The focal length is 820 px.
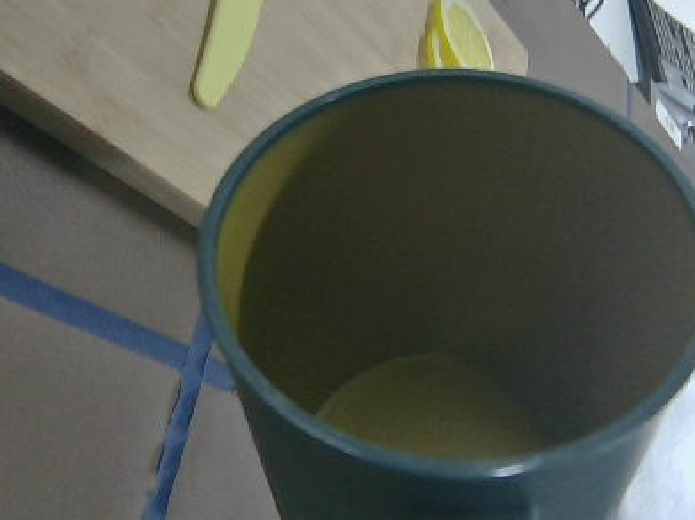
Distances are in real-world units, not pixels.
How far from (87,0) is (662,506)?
1.668 ft

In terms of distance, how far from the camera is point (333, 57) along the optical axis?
38.3 centimetres

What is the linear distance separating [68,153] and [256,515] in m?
0.151

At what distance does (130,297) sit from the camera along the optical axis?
0.976 feet

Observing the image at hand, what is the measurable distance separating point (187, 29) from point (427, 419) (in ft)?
0.650

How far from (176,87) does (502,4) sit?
31.8cm

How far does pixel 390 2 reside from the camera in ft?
1.407

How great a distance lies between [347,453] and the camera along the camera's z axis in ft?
0.342

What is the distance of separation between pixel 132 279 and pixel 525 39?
37.4 centimetres

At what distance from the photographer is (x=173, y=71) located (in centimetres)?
31.1

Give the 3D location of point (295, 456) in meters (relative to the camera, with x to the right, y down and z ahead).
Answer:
(-0.007, 0.027, 0.114)

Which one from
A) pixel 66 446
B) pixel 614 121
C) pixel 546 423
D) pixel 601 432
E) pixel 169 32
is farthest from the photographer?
pixel 169 32

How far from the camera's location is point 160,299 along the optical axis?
307 mm

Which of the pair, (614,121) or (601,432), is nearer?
(601,432)

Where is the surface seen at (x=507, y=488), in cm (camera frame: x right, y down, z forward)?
(2.0, 2.8, 10.4)

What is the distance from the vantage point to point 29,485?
0.853 feet

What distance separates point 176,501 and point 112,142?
126mm

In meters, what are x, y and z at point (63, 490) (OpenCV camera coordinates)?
(-0.088, 0.072, 0.268)

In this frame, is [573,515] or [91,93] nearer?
[573,515]

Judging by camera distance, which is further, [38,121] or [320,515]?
[38,121]

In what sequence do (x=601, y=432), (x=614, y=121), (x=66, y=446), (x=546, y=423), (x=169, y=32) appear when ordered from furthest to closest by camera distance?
(x=169, y=32) → (x=66, y=446) → (x=546, y=423) → (x=614, y=121) → (x=601, y=432)

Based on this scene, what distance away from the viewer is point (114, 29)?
295 millimetres

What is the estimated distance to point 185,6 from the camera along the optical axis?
0.321m
